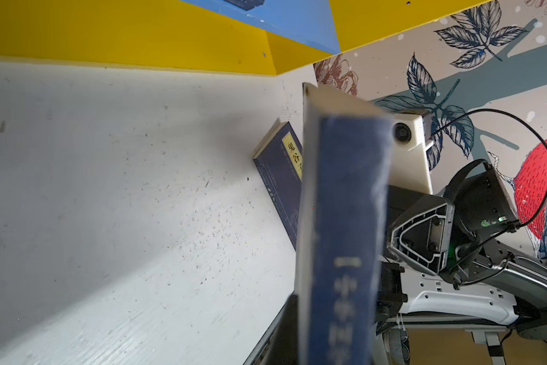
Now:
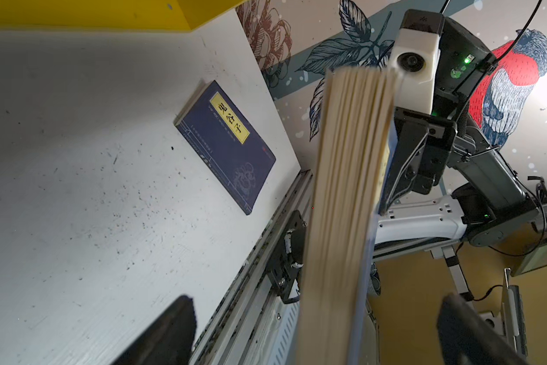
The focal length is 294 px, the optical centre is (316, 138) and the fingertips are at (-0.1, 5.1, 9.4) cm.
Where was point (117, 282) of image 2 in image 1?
[192, 294]
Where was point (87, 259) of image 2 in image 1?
[176, 267]
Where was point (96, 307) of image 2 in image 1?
[175, 313]
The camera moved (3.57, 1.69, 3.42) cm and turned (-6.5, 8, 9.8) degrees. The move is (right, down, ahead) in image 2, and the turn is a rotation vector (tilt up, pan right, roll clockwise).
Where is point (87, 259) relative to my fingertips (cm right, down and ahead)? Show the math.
In image 1: (176, 267)
Lens distortion: small
Without the rotation = (176, 267) rotated by (6.5, -8, -9.8) degrees = (153, 262)
Disparity in x = 153 - 87 = 66 px
Pixels from centre = 153 - 316 = -163 px
Depth = (focal length × move right - pixels from centre × move ahead) / disparity = (294 × 3.57 - (-163) × 3.42) / 66 = (1049.58 - (-557.46)) / 66 = 1607.04 / 66 = 24.3 cm
Right of the camera ≈ -18.9 cm
Down from the camera ≈ 9.4 cm
From the fingertips = (right, down, depth) - fingertips = (-18.9, 9.4, 24.3) - (-0.1, 5.1, 9.4) = (-18.8, 4.3, 14.9) cm
Between the fingers? no
